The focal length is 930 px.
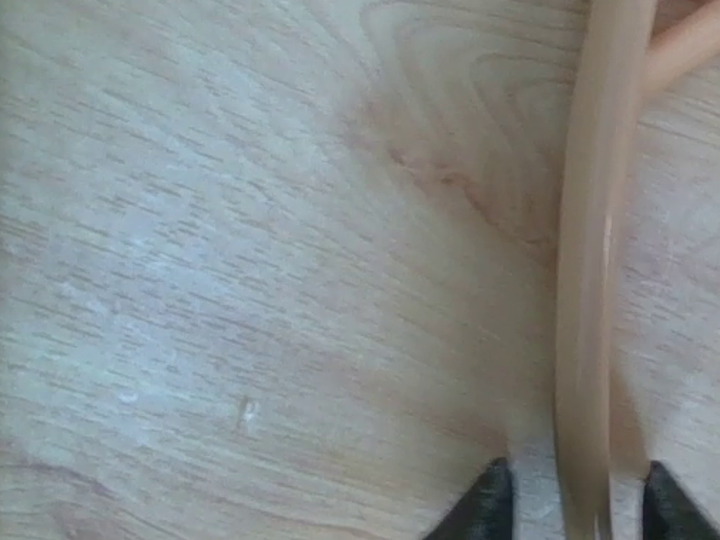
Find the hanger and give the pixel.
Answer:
(600, 271)

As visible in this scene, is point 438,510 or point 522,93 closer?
point 522,93

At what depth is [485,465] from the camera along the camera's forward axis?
0.488ft

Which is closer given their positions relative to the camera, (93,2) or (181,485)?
(93,2)

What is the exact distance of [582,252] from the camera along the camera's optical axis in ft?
0.44

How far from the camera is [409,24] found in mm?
130

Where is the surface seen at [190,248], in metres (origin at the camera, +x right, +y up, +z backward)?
(-0.023, 0.003, -0.142)

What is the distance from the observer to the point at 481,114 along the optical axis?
0.13 meters

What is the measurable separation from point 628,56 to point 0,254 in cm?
9.1

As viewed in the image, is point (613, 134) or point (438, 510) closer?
point (613, 134)

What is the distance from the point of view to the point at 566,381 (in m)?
0.14

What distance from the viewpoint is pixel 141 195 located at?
0.14 m

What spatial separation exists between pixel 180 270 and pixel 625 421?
0.235ft

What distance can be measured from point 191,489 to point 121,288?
1.33 inches

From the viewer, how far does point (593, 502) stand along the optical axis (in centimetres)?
14.5

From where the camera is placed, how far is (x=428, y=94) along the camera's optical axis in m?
0.13

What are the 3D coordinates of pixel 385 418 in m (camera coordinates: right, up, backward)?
(0.004, -0.023, -0.148)

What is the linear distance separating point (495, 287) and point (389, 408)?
0.03 metres
